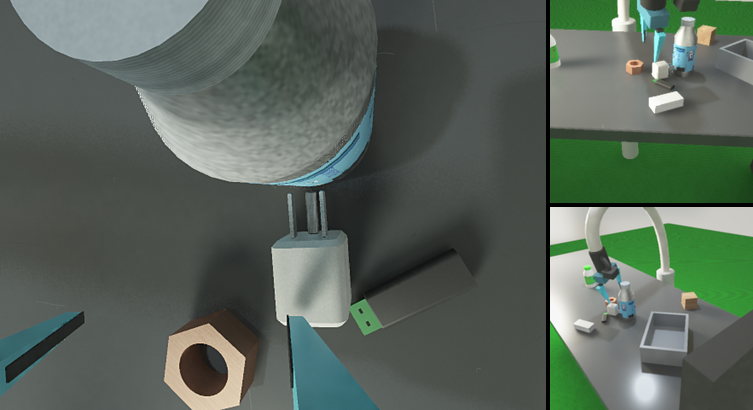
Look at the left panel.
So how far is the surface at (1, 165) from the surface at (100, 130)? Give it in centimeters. ~7.6 centimeters
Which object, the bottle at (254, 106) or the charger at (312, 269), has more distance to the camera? The charger
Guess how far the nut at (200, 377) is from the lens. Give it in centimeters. ~17.1 centimeters
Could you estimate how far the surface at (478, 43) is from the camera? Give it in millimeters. ~141 millimeters
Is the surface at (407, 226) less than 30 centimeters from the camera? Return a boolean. True
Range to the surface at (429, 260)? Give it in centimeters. ~14.6 centimeters
